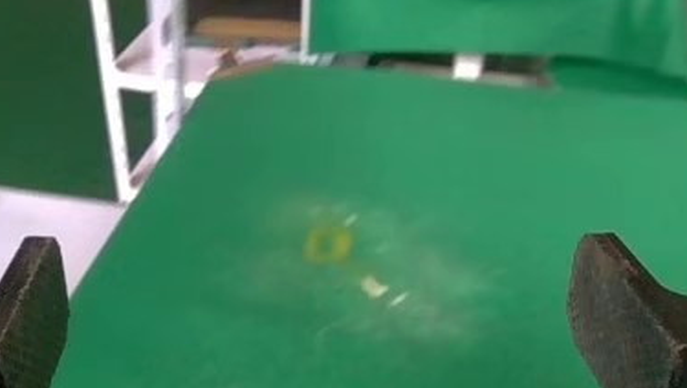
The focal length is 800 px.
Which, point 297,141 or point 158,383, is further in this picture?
point 297,141

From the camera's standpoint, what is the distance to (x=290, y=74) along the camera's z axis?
75.2 centimetres

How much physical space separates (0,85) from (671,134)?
70.53 inches

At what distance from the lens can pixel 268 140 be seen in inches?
25.91

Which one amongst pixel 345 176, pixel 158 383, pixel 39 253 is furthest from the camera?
pixel 345 176

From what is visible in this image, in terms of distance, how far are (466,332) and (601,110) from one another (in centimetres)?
32.1

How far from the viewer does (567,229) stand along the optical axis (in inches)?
23.52

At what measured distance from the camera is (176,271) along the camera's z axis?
52.2cm

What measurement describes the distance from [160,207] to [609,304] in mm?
462

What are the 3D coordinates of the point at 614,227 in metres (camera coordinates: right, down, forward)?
(0.194, 0.025, 0.600)

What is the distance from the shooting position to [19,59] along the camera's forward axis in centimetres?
215.7

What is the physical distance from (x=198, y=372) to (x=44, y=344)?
33.1 cm

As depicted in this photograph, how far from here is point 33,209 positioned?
2.277 ft

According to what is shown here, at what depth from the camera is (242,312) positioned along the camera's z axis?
498 millimetres

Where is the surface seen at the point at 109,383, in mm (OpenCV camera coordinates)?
(-135, 108, 442)

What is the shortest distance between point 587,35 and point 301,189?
73.6cm

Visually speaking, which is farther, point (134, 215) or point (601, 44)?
point (601, 44)

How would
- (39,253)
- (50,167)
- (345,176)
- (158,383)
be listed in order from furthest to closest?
(50,167)
(345,176)
(158,383)
(39,253)

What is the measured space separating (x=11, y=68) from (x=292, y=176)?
69.03 inches

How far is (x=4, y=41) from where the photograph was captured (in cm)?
223.0

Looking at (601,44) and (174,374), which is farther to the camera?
(601,44)

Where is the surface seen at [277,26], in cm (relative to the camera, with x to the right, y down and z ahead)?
(-12.9, -31.6, 150.6)

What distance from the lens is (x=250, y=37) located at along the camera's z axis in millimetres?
1494
